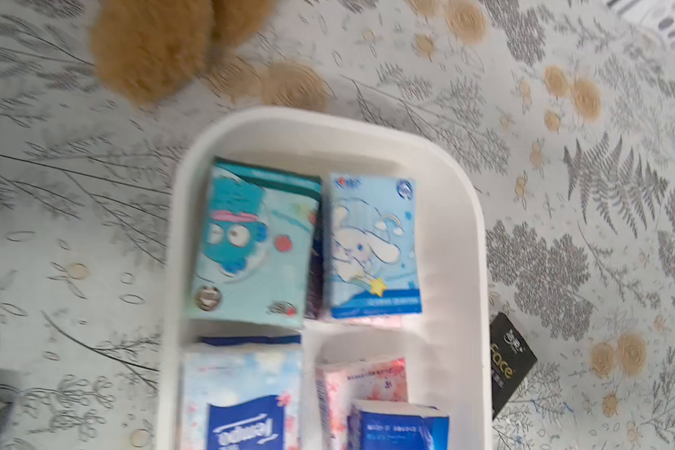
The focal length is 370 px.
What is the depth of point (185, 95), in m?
0.227
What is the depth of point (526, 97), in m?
0.343
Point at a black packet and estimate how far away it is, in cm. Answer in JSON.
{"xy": [513, 359], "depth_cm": 27.8}
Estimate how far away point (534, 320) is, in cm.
32.0
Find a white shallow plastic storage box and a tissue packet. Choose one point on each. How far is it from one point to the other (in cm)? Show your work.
White shallow plastic storage box: pixel (290, 139), depth ~ 19.5 cm
Tissue packet: pixel (370, 283), depth ~ 19.4 cm
Gap in the image plane ~ 8.3 cm
Depth gap = 19.5 - 19.4 = 0.1 cm
Distance = sqrt(gap in the image plane**2 + depth gap**2) = sqrt(8.3**2 + 0.1**2) = 8.3 cm
